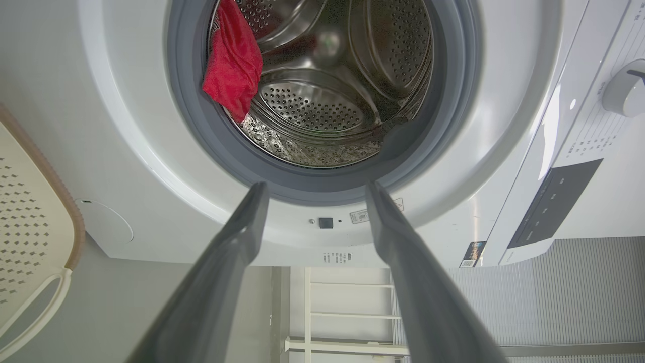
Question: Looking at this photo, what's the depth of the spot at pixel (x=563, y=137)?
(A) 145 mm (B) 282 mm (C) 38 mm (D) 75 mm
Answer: B

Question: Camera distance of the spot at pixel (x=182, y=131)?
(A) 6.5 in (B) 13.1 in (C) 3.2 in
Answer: B

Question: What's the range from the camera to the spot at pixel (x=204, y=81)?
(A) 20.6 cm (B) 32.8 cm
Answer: B

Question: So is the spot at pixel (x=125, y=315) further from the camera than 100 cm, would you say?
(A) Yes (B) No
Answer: B

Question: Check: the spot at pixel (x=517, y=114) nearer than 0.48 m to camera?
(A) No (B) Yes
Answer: B

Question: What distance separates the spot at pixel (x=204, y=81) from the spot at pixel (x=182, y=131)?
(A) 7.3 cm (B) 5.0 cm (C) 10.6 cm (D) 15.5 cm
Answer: A

